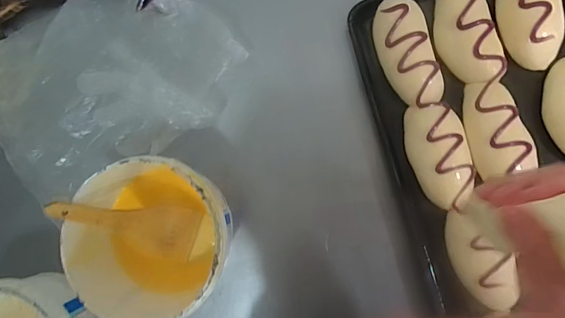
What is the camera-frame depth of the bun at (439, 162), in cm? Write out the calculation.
Edges: (422, 107), (449, 210)
Actual size parallel to the image plane ≈ 14.3 cm
Size in pixels = √((449 − 422)² + (210 − 107)²) = 106 px
Focal length ≈ 380 px
Distance = focal length × actual size / size in pixels = 380 × 14.3 / 106 = 51.3 cm
